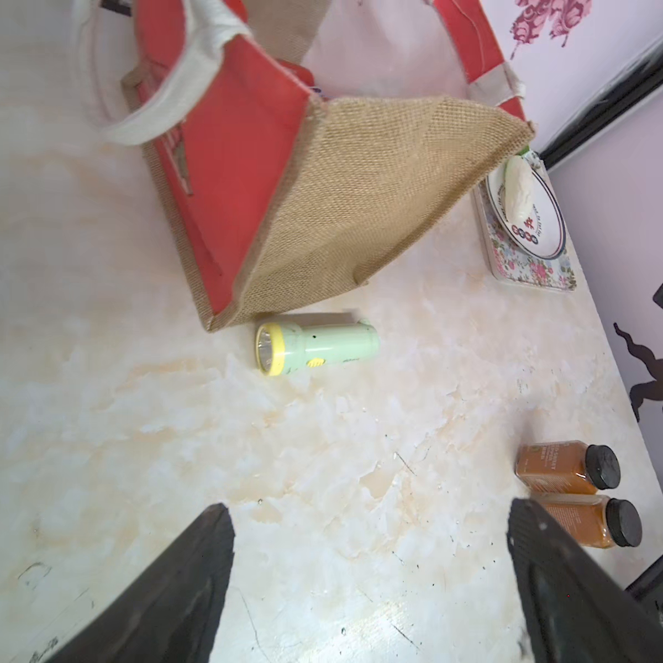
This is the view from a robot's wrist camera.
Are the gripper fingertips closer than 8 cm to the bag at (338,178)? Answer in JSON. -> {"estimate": false}
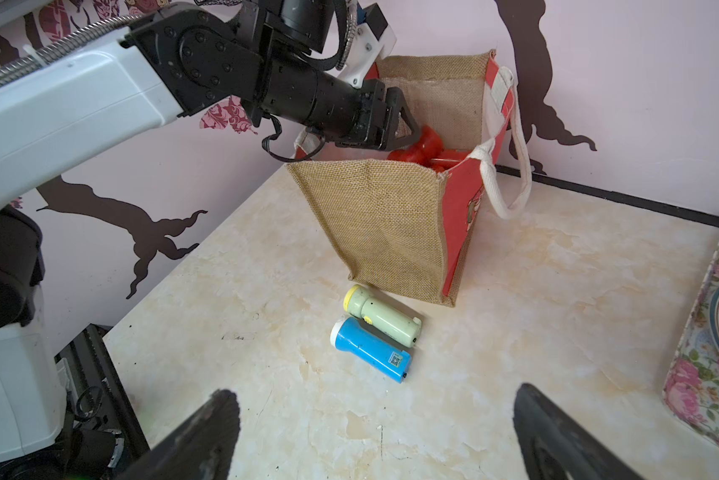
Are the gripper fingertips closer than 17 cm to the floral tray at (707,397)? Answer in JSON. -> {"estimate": false}
